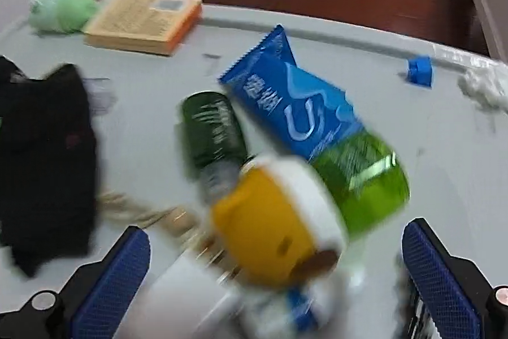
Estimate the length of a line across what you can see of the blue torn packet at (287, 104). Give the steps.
True size ≈ 4.5 cm
Edge pixels: (265, 126), (318, 77)
Size in the image = sqrt((318 - 265)^2 + (126 - 77)^2) = 72 px
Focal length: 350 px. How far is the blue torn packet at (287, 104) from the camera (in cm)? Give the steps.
Distance = focal length * true size / size in the image = 350 * 4.5 / 72 = 21.9 cm
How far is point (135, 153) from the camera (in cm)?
22.1
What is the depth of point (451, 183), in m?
0.200
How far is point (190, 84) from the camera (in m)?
0.259
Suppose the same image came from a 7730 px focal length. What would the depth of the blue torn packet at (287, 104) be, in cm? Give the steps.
Distance = focal length * true size / size in the image = 7730 * 4.5 / 72 = 483.1 cm
